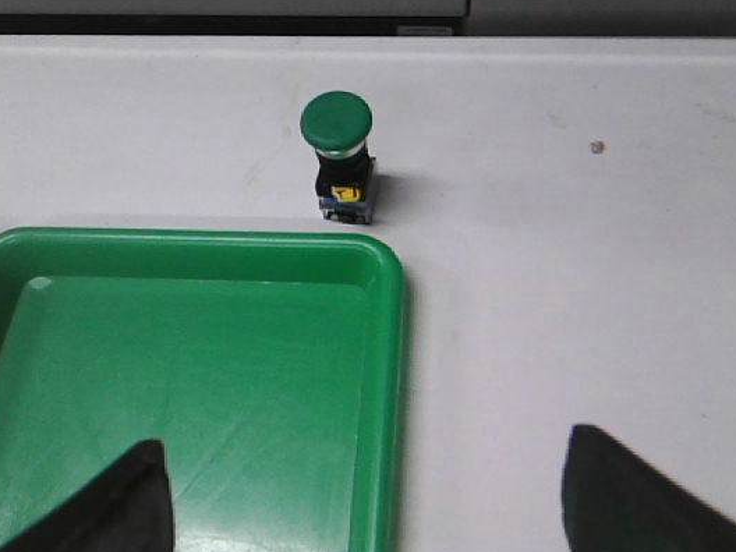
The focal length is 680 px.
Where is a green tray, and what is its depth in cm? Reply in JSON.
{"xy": [243, 349], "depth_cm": 38.8}
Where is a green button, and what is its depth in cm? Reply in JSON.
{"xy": [335, 121], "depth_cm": 35.6}
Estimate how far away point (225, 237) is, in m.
0.389
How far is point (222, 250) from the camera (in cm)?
39.1
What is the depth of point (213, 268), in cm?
40.1
